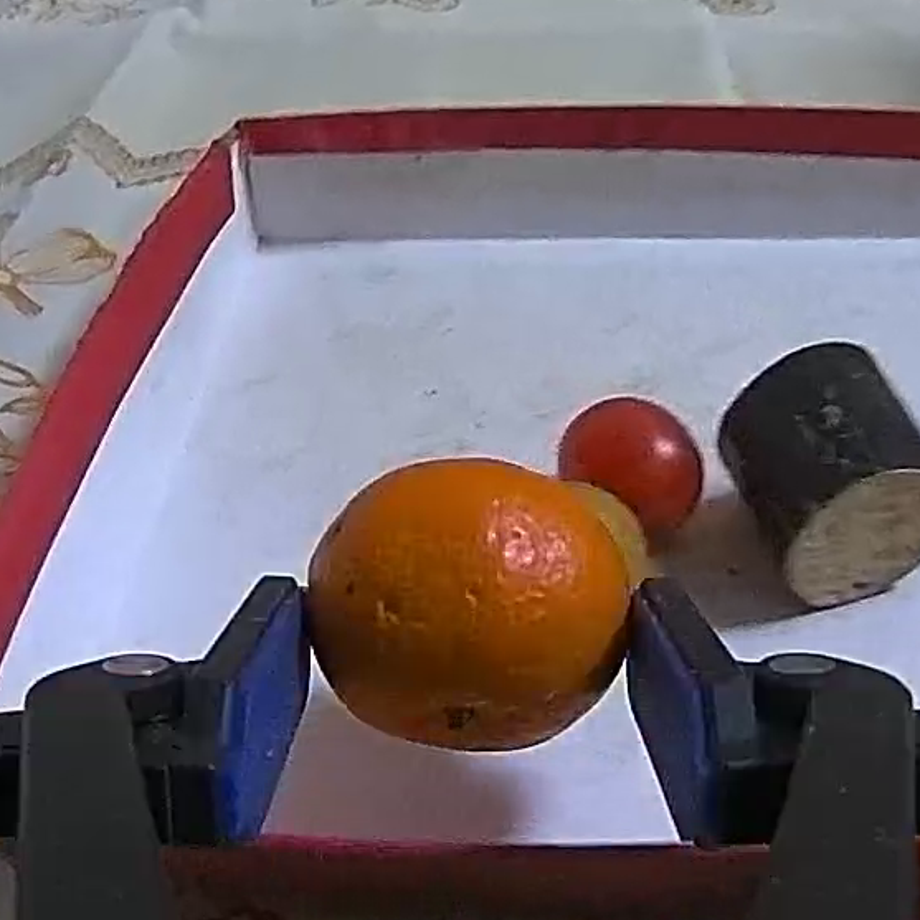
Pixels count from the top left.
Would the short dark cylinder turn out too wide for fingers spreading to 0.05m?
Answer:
nope
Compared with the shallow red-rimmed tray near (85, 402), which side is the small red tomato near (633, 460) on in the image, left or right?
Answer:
right
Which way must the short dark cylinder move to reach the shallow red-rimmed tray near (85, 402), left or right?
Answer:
left
